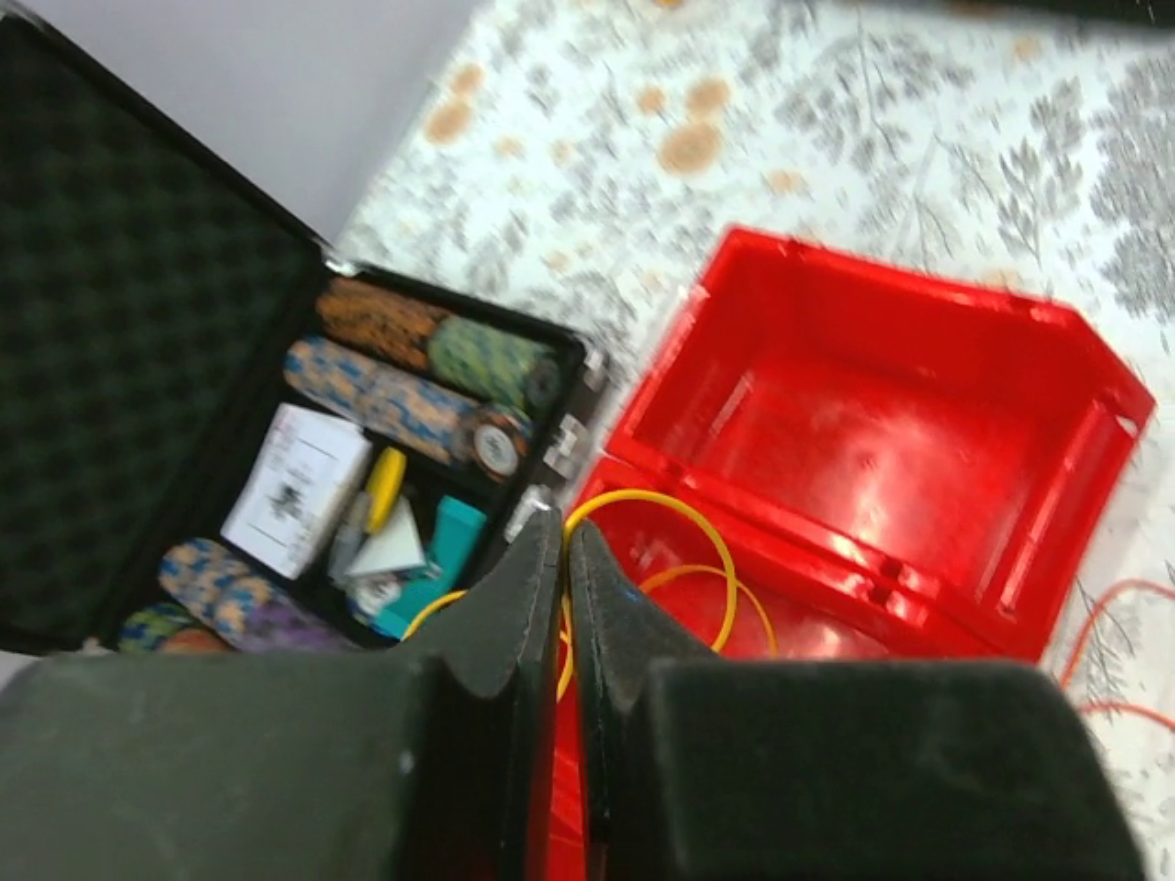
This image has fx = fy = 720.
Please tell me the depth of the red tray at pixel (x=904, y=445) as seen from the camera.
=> roughly 13.3 inches
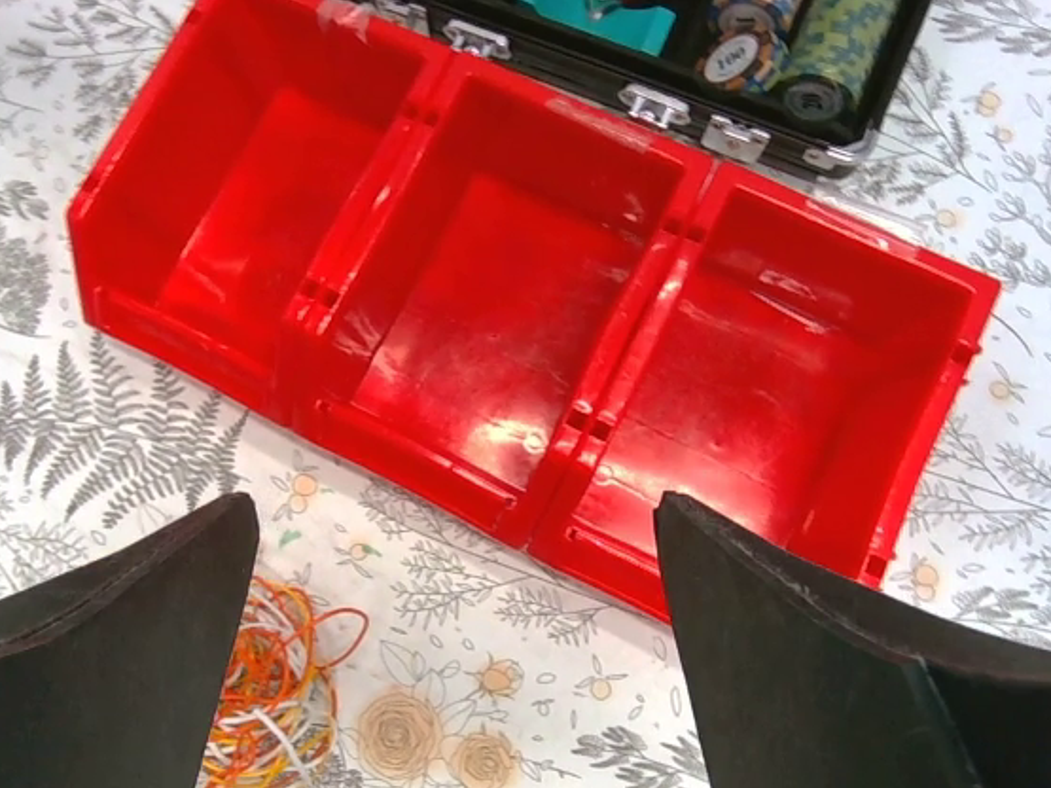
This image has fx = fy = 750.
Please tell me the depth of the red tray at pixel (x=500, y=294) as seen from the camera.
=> roughly 14.9 inches
